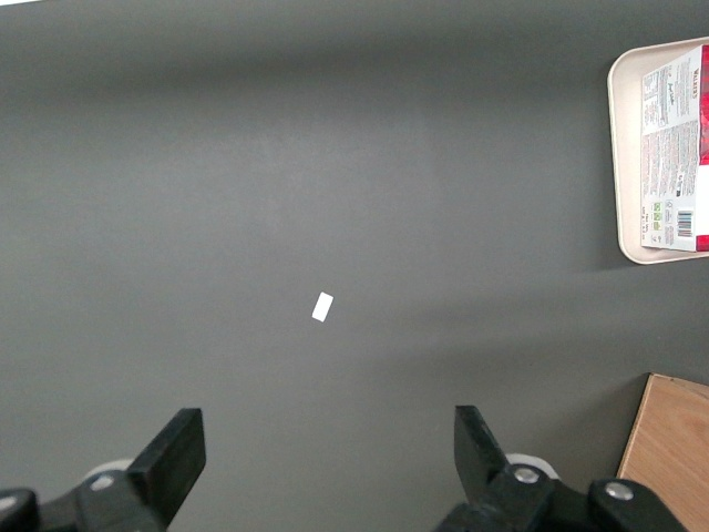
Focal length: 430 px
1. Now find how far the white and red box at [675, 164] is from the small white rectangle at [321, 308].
44.4 cm
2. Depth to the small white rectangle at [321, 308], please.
57.6 cm
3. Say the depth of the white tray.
52.0 cm
